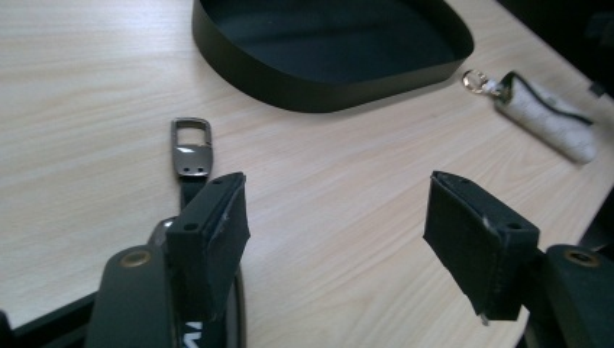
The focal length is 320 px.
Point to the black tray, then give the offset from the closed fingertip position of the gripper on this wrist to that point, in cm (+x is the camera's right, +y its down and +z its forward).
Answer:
(326, 50), offset (0.7, -11.5, 15.9)

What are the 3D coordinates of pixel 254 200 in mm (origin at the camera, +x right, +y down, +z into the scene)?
(-29, 15, 172)

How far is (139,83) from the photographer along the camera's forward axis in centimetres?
18.7

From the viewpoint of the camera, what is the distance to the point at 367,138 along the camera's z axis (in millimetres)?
233

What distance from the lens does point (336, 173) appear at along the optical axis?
0.204 m

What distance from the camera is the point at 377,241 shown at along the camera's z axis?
7.37 inches

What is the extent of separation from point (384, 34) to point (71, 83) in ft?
0.907

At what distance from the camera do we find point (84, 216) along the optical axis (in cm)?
13.9

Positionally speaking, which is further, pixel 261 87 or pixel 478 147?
pixel 478 147

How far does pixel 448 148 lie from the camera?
26.2cm

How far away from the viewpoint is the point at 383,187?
211 millimetres

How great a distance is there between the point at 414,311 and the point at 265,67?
0.540ft

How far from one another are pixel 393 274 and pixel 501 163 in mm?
173

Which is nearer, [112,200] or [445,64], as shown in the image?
[112,200]

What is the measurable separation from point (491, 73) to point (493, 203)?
368 millimetres

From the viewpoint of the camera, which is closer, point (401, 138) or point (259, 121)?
point (259, 121)

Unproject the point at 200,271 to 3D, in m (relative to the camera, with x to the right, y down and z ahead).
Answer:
(-0.023, 0.021, 0.068)

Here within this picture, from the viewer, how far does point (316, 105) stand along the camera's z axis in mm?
219
